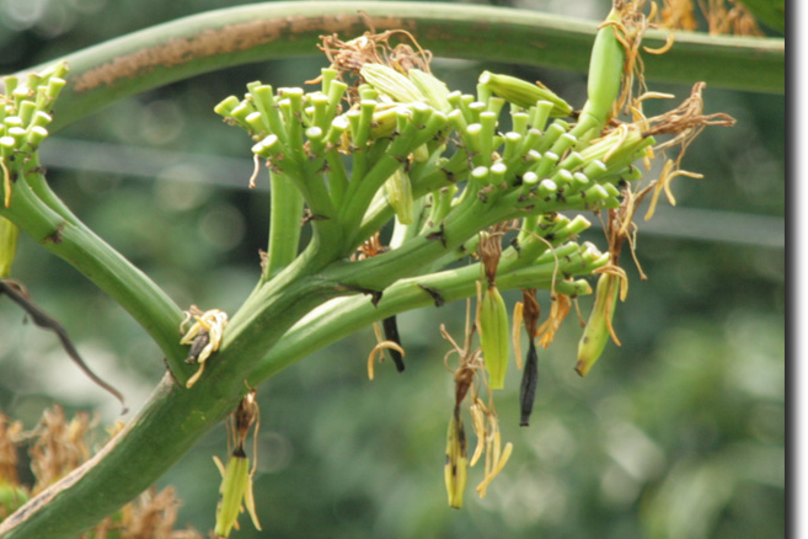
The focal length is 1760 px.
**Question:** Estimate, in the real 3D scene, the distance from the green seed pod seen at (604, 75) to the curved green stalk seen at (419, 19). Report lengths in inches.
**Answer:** 5.8 in.

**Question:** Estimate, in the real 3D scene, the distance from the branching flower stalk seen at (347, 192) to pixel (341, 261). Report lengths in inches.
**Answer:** 0.9 in.

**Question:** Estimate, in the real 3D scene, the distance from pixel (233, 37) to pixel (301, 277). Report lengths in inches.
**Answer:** 6.9 in.

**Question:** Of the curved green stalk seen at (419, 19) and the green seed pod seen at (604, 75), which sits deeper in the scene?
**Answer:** The curved green stalk.

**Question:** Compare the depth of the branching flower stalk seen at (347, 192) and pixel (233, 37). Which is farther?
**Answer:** Pixel (233, 37).

